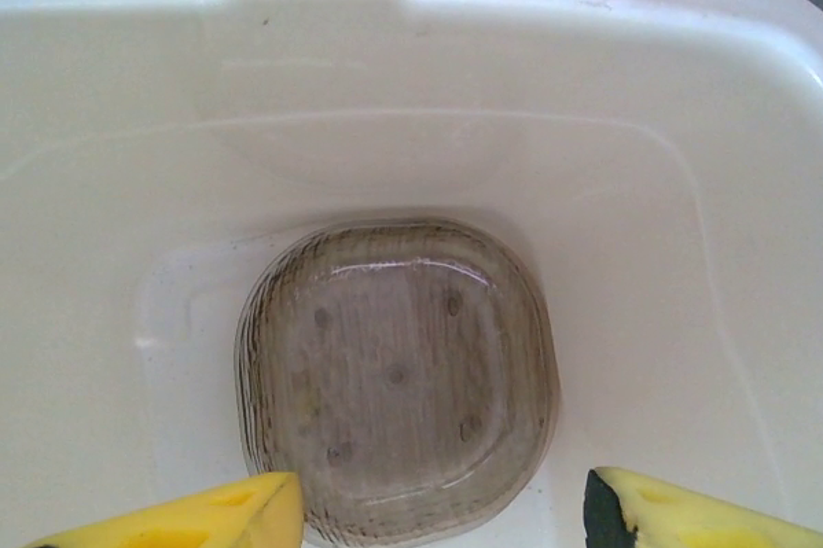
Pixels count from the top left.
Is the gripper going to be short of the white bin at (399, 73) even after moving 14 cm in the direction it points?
Nope.
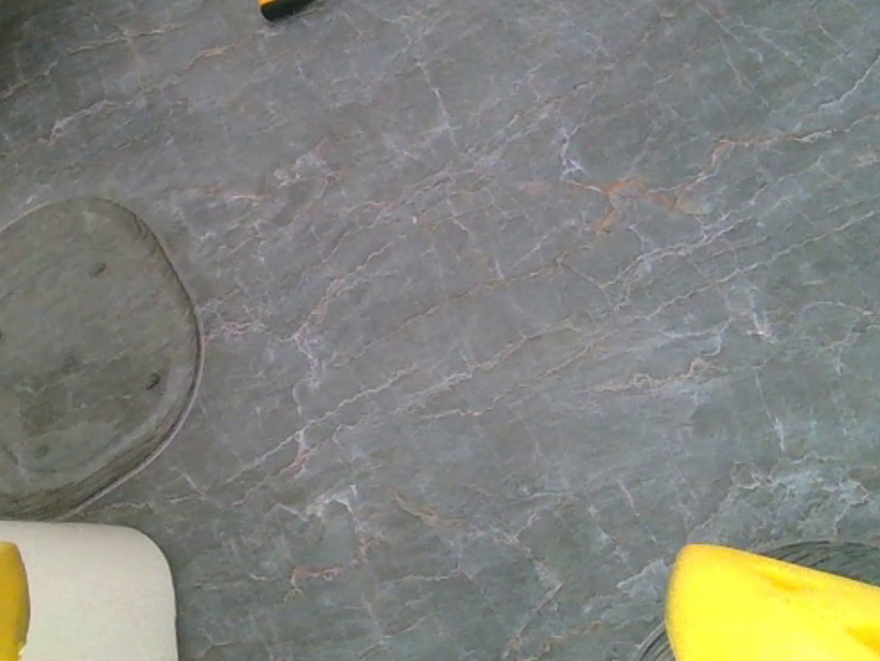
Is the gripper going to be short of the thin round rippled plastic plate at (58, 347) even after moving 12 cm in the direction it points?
Yep.
